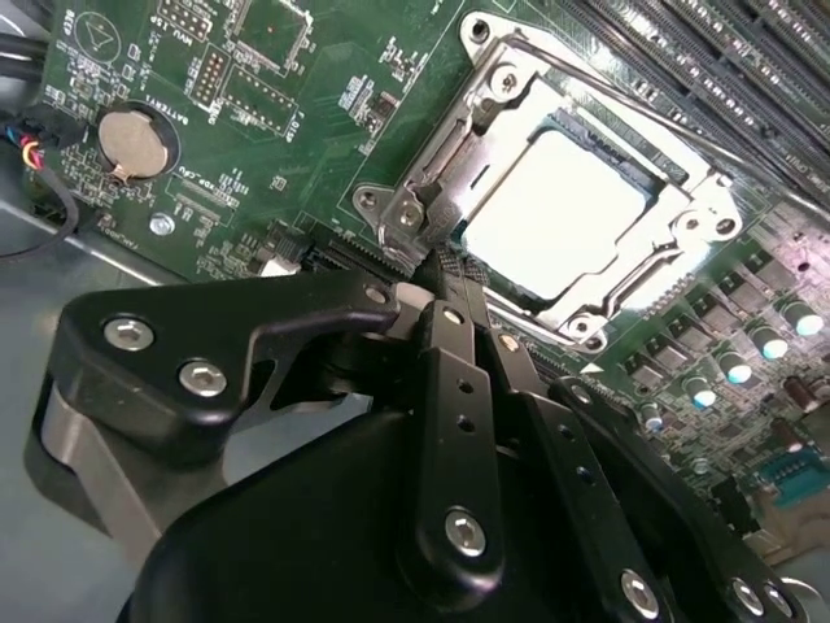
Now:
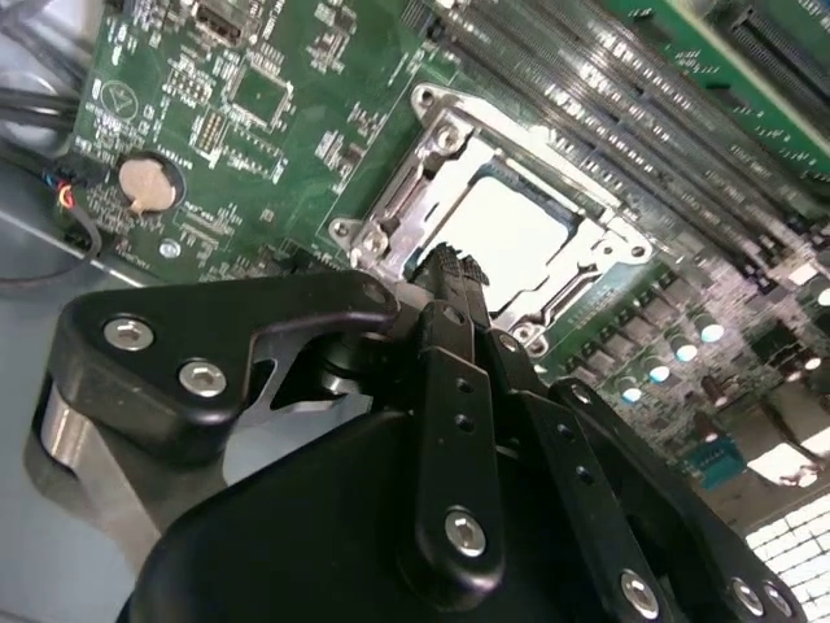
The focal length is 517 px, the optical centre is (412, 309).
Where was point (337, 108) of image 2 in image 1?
[368, 45]
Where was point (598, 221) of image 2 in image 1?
[681, 188]
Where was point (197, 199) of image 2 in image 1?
[194, 163]
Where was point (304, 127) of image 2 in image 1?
[325, 70]
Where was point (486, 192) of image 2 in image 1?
[549, 151]
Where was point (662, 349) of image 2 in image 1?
[741, 345]
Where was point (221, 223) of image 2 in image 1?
[223, 193]
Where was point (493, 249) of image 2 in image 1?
[550, 224]
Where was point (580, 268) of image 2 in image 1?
[655, 246]
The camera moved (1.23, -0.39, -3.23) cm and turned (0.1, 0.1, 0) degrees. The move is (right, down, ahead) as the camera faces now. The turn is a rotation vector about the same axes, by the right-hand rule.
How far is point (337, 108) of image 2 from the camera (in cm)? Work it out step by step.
Same point in image 1: (368, 45)
Lens distortion: small
Corrected for the turn = (368, 45) rotated by (-0.1, -0.1, 0) degrees = (367, 46)
Disparity in y = 46 - 108 = -62 px
Pixels from centre = 46 - 309 = -263 px
Depth = (focal length * move down - pixels from centre * move ahead) / disparity = (517 * (-0.39) - (-263) * (-3.23)) / (-62) = (-201.63 - 849.49) / (-62) = -1051.12 / (-62) = 17.0 cm
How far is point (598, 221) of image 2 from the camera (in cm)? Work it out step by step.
Same point in image 1: (681, 188)
Lens distortion: small
Corrected for the turn = (681, 188) rotated by (-0.1, -0.1, 0) degrees = (680, 189)
Disparity in x = 680 - 598 = 82 px
Pixels from centre = 680 - 412 = 268 px
Depth = (focal length * move right - pixels from centre * move ahead) / disparity = (517 * 1.23 - 268 * (-3.23)) / 82 = (635.91 - (-865.64)) / 82 = 1501.55 / 82 = 18.3 cm
